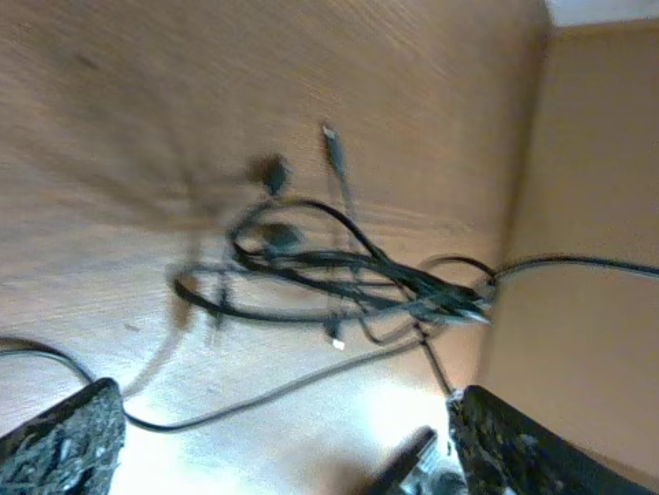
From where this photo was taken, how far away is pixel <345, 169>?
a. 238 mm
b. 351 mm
b. 351 mm
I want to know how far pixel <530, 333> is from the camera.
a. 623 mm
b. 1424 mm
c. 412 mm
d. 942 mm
d. 942 mm
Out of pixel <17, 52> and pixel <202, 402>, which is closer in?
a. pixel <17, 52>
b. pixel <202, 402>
a. pixel <17, 52>
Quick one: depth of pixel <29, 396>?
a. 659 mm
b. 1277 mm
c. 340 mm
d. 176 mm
d. 176 mm
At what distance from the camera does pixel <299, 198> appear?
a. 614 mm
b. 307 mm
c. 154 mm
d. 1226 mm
b. 307 mm
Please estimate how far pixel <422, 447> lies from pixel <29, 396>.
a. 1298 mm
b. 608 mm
b. 608 mm
